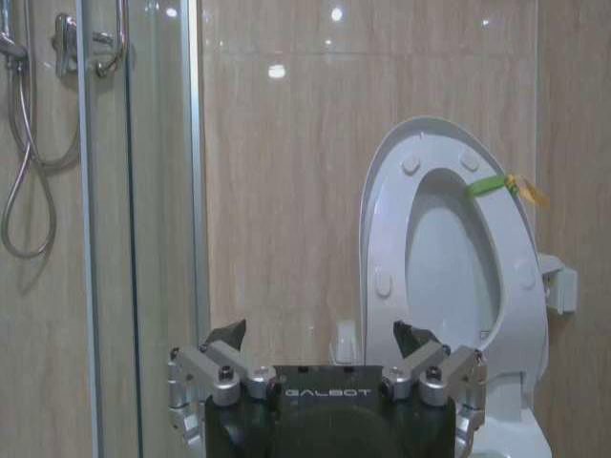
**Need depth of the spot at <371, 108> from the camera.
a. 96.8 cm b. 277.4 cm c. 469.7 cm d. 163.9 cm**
a

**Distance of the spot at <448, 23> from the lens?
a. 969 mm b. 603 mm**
a

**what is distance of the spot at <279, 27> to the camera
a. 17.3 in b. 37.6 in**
b

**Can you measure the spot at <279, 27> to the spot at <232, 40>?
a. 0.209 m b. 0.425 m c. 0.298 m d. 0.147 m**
d

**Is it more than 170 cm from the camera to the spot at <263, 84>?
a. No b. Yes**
a

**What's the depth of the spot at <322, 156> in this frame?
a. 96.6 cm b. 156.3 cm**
a

